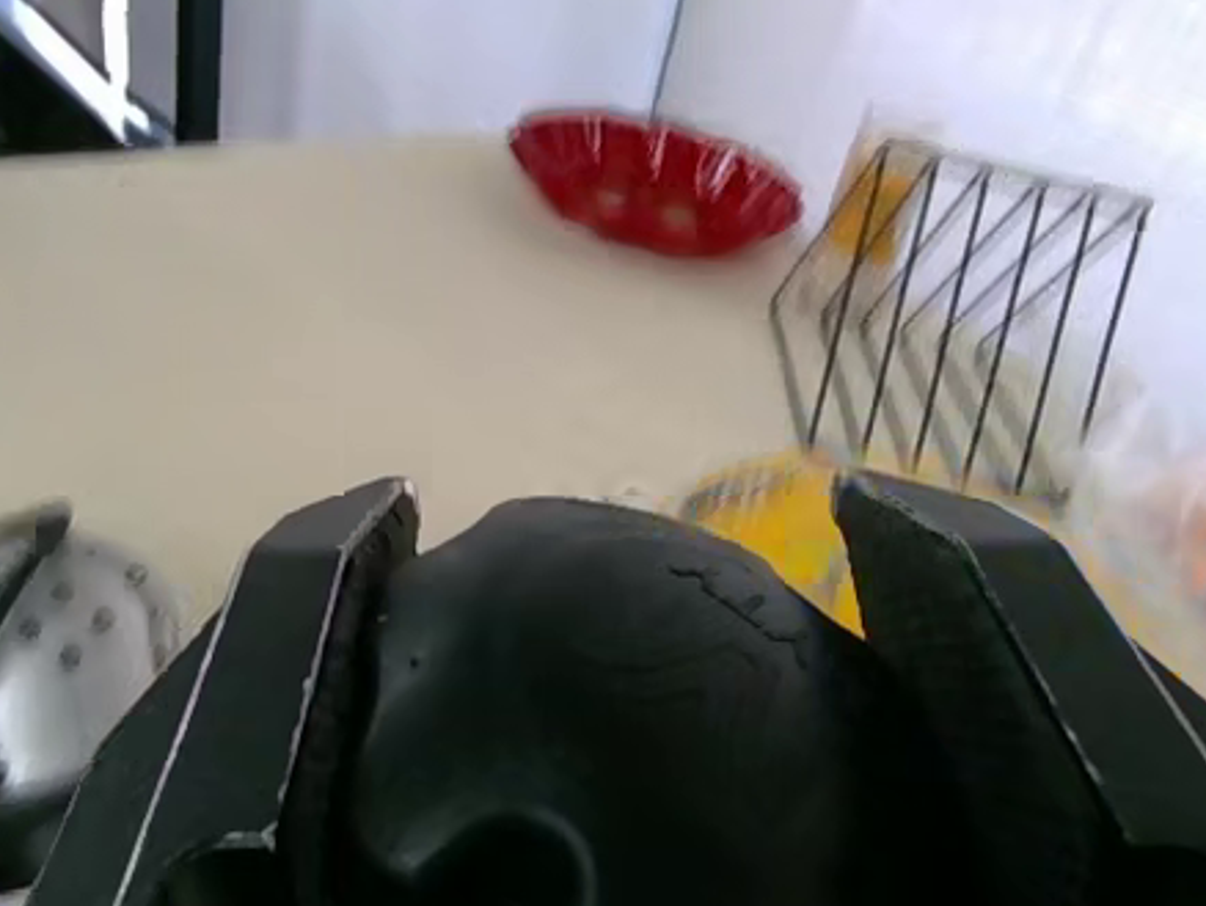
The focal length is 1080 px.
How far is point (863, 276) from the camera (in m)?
0.814
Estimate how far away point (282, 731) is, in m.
0.063
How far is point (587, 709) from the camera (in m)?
0.067
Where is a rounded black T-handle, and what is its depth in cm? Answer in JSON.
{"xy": [604, 813], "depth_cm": 6.3}
